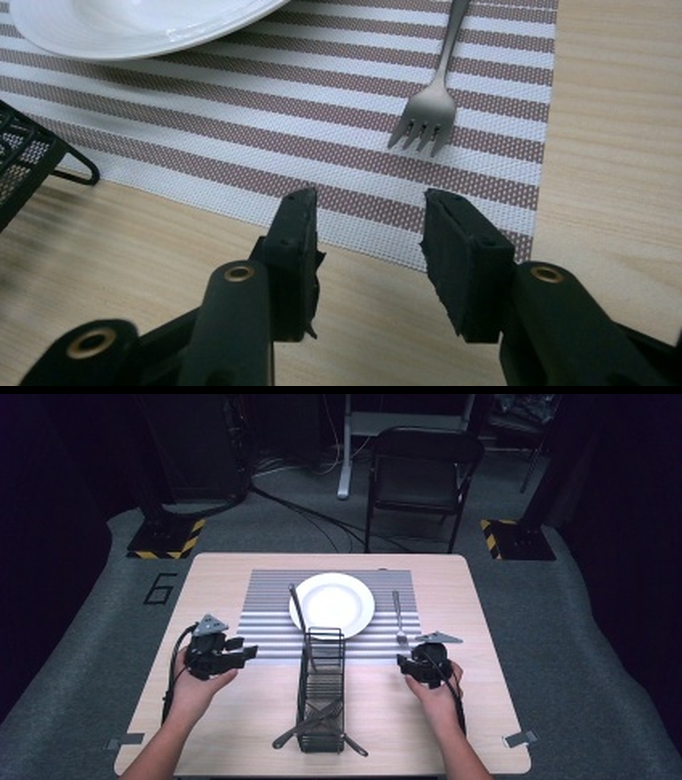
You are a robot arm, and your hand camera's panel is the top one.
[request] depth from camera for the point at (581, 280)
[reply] 124 mm
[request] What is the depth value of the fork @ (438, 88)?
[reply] 170 mm
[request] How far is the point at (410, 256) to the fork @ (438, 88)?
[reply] 85 mm
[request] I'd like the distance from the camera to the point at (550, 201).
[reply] 139 mm
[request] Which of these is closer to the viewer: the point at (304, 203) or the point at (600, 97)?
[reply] the point at (304, 203)
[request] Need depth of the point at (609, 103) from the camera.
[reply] 157 mm
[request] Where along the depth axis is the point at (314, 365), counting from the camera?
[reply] 122 mm
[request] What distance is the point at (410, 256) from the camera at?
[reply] 136 mm
